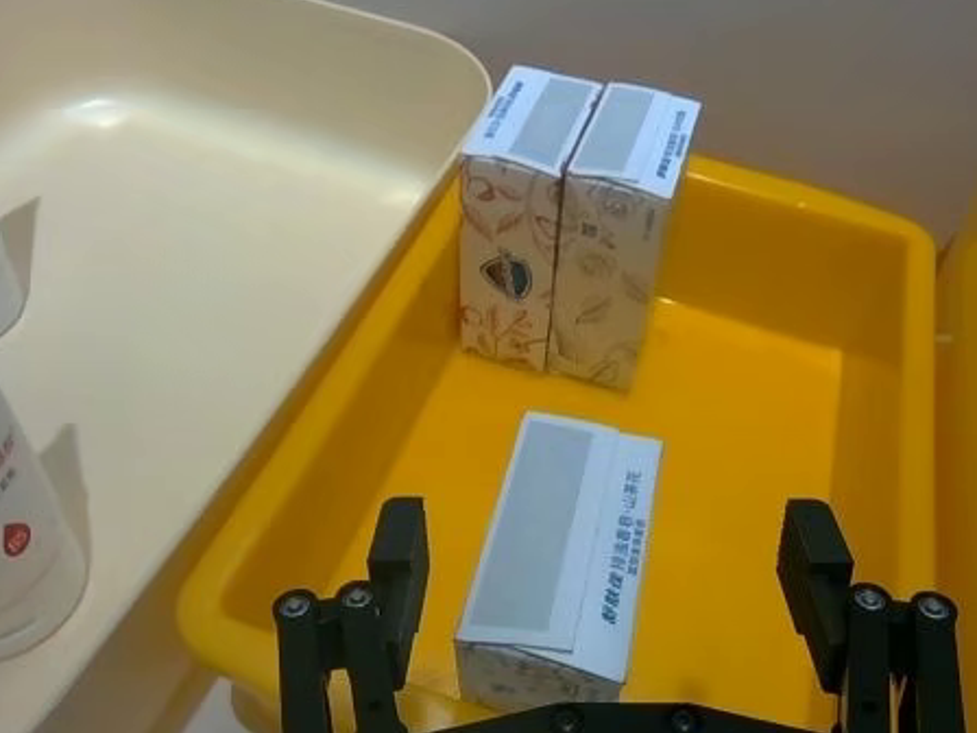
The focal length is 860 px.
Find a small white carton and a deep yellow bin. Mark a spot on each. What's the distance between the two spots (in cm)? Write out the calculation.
Small white carton: pixel (552, 603), depth ≈ 17.6 cm
Deep yellow bin: pixel (783, 376), depth ≈ 36.7 cm
Offset across the image ≈ 10.7 cm
Depth offset = 36.7 - 17.6 = 19.1 cm
Straight-line distance = sqrt(offset across the image^2 + depth offset^2) = sqrt(10.7^2 + 19.1^2) = 21.9 cm
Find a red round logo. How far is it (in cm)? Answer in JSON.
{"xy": [18, 533], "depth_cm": 23.2}
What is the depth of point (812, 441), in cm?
34.5
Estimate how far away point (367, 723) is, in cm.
13.0
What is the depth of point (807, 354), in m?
0.376
